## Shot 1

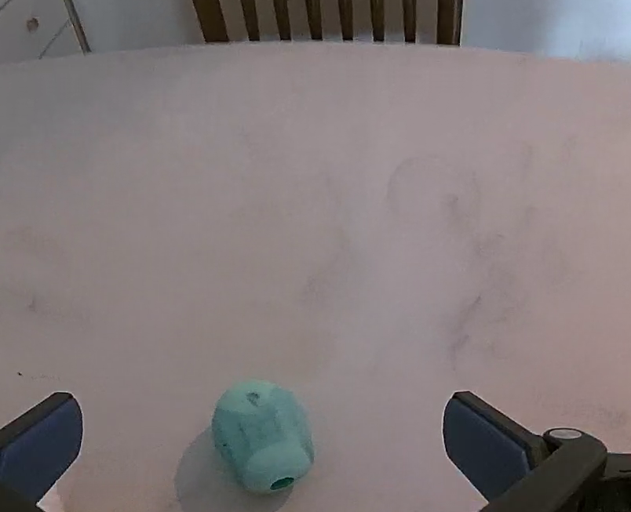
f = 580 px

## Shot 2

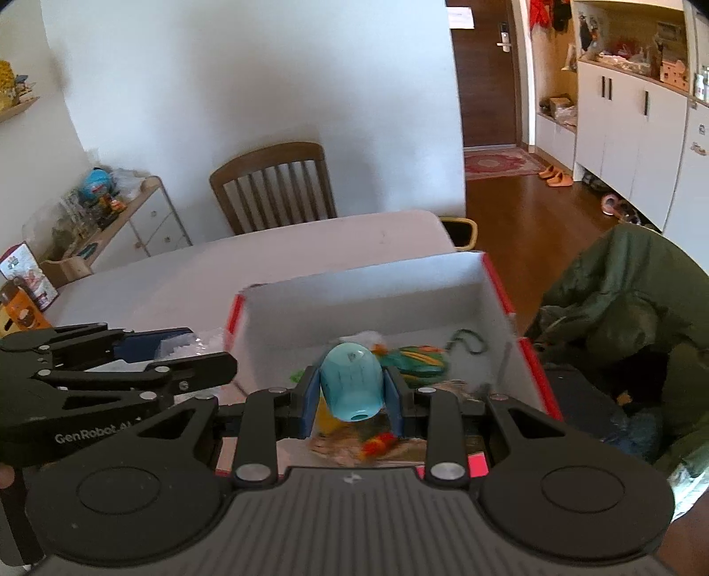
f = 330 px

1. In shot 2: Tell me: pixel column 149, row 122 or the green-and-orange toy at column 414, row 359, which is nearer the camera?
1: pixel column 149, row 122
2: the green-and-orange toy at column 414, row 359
2
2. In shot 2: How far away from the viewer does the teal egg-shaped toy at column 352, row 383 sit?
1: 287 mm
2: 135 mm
2
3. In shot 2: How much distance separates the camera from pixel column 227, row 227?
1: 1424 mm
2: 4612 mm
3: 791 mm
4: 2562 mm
1
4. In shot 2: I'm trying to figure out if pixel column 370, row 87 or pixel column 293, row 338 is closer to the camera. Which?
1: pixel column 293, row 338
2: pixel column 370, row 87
1
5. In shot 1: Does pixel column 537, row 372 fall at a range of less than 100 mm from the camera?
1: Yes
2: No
2
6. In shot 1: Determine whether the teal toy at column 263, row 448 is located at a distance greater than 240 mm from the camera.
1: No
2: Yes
1
